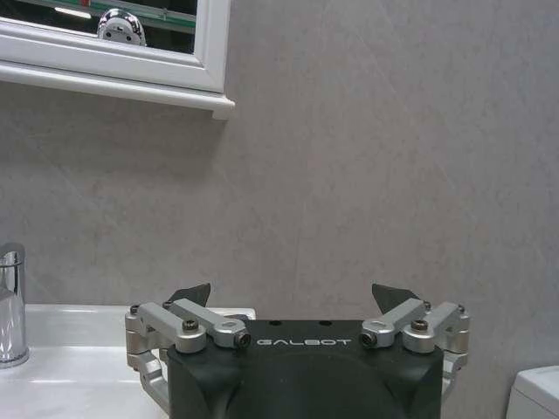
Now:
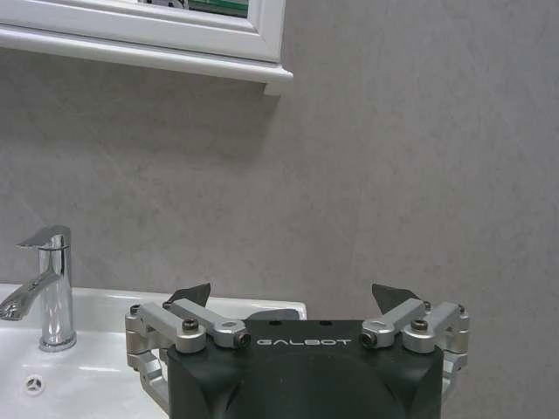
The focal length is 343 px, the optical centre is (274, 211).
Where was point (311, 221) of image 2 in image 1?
[258, 233]
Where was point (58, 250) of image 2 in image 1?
[12, 266]
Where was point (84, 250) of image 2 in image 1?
[38, 267]
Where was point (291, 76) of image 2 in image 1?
[233, 105]
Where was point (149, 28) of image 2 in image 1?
[103, 61]
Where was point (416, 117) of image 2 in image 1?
[348, 139]
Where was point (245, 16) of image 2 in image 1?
[191, 52]
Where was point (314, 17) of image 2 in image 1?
[256, 52]
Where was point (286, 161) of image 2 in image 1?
[233, 179]
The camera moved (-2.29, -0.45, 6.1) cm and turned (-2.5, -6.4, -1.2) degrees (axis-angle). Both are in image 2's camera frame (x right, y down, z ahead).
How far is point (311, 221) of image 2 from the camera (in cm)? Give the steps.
Match in image 1: (258, 233)
Lens distortion: small
Corrected for the turn = (258, 233) rotated by (2.5, 6.4, 1.2) degrees = (296, 218)
Parallax in x = 296 - 311 = -15 px
Pixels from centre = 296 - 274 = 22 px
Depth = (focal length * move right - pixels from centre * move ahead) / parallax = (343 * (-2.29) - 22 * 6.1) / (-15) = (-785.47 - 134.2) / (-15) = -919.67 / (-15) = 61.3 cm
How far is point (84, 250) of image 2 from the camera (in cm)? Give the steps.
Match in image 1: (38, 267)
Lens distortion: small
Corrected for the turn = (38, 267) rotated by (2.5, 6.4, 1.2) degrees = (91, 244)
Parallax in x = 91 - 84 = 7 px, too small to triangulate
Depth ≈ 57.7 cm
